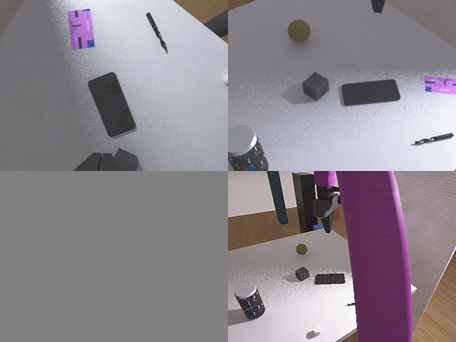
In this image, the depth of the card at <81, 29> is roughly 37.5 centimetres.
Along the camera's viewing axis, the phone at <111, 104> is 37.7 centimetres out.
The camera sees the block at <126, 160> at a depth of 35.2 centimetres.
The direct distance between the block at <126, 160> and the card at <81, 29> works out to 31.0 centimetres.
The camera sees the point at <118, 29> at a depth of 37.1 centimetres.
From the viewpoint of this photo, the point at <210, 83> is 36.9 centimetres away.
The distance from the point at <118, 29> to the phone at <111, 104> is 17.2 centimetres.
The distance from the point at <94, 75> to the point at <210, 83> is 26.4 centimetres.
